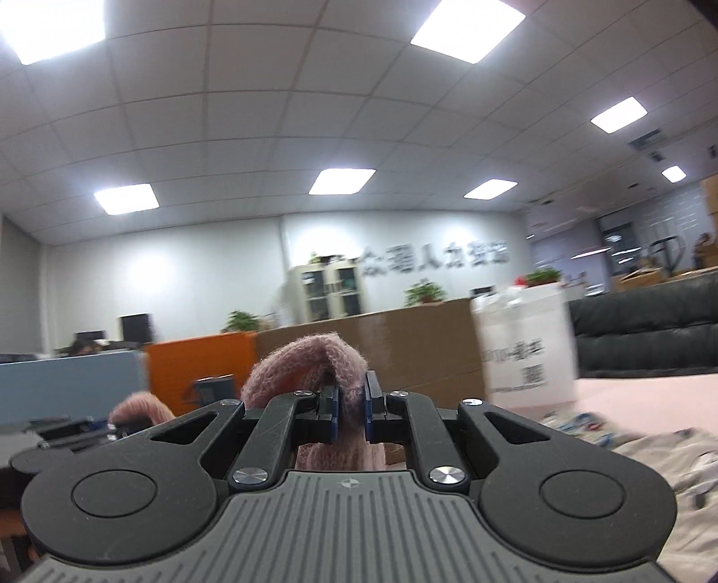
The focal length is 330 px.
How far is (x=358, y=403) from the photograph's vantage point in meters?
0.117

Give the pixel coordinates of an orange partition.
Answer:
(202, 372)

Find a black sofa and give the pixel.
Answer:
(646, 332)

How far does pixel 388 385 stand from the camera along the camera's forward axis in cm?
57.0

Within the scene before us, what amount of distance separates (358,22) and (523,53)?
1.212 meters

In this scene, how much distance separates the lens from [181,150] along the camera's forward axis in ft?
7.573

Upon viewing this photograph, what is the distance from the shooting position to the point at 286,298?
4.018 metres

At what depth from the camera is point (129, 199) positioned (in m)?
2.754

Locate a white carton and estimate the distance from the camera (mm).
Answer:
(525, 340), 628 mm

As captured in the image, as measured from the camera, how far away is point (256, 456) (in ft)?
0.209

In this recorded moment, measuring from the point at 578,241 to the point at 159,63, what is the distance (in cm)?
636.9

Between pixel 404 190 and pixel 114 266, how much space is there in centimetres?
380.3

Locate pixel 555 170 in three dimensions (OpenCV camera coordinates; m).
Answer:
(2.789, -1.749, 3.677)

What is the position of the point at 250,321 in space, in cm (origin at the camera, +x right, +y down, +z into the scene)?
(-108.9, 23.7, 353.4)

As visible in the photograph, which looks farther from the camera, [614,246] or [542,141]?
[614,246]

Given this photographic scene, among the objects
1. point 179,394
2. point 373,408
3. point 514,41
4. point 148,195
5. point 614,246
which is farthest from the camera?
point 614,246

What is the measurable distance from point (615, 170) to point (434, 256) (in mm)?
3228

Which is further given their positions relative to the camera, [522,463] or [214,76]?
[214,76]

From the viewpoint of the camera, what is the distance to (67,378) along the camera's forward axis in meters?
0.379

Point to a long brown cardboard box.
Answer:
[372,345]

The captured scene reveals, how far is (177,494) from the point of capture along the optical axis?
0.154ft
